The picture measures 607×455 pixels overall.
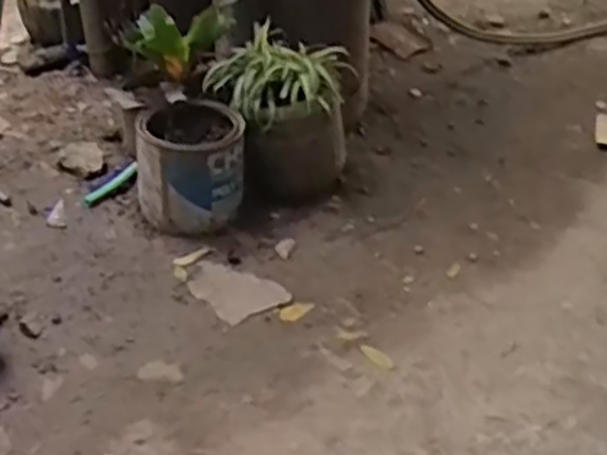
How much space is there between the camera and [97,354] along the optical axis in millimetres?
1035

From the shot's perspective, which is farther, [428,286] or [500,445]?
[428,286]

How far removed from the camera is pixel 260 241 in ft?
3.95

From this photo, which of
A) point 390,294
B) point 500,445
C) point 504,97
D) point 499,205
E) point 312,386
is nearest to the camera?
point 500,445

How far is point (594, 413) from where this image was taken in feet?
3.12

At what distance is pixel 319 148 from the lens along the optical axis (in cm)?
125.3

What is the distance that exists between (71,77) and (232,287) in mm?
705

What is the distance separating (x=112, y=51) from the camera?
149.0 cm

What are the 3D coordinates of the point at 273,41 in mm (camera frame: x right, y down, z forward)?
(-45, -277, 1226)

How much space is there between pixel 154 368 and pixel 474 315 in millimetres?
423

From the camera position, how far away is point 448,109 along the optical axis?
1596 millimetres

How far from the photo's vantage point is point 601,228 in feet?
4.13

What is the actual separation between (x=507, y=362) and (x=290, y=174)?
1.431ft

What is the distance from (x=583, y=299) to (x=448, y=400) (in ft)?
1.00

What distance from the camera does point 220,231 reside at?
1.23 metres

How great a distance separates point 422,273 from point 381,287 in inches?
3.36

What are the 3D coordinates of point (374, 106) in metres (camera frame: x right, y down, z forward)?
(0.140, -0.238, 1.620)

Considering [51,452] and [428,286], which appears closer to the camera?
[51,452]

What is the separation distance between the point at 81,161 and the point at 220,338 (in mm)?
457

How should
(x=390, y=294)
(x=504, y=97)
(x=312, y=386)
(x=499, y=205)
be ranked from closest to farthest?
(x=312, y=386)
(x=390, y=294)
(x=499, y=205)
(x=504, y=97)

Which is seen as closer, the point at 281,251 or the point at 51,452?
the point at 51,452

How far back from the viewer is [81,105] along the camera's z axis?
1.50m

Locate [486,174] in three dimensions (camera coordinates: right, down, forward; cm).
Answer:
(30.4, -8.8, 136.6)
